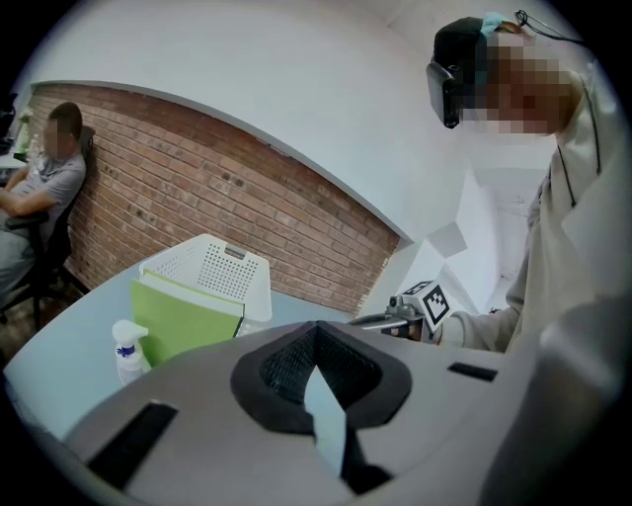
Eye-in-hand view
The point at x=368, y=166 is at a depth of 663 millimetres.
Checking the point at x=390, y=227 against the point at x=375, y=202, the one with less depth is the point at x=375, y=202.
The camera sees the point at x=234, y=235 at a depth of 683 millimetres.
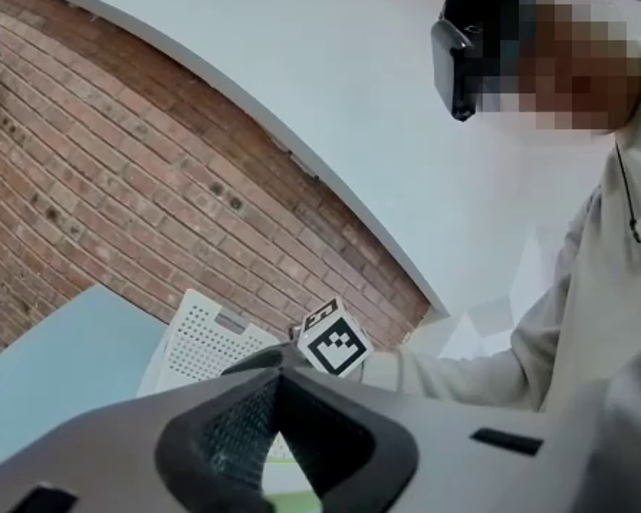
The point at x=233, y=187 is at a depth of 596 millimetres.
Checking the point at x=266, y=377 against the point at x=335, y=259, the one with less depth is the point at x=266, y=377.
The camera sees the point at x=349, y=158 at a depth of 607 millimetres.
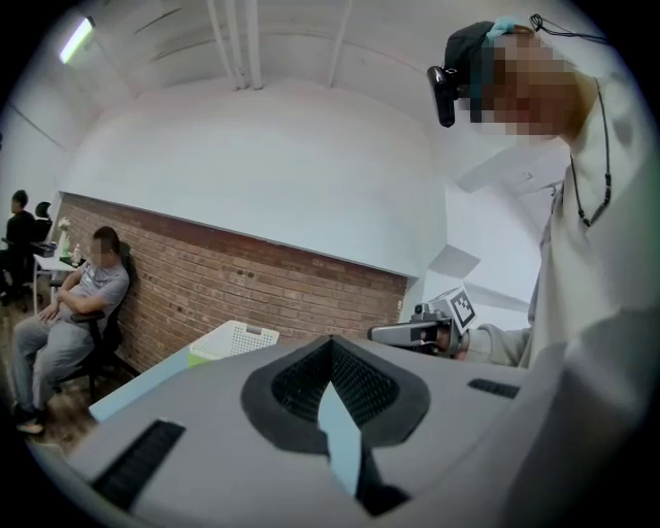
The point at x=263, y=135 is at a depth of 868 millimetres.
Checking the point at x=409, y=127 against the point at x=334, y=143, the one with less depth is the point at x=334, y=143.
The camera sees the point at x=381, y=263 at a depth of 922 millimetres.
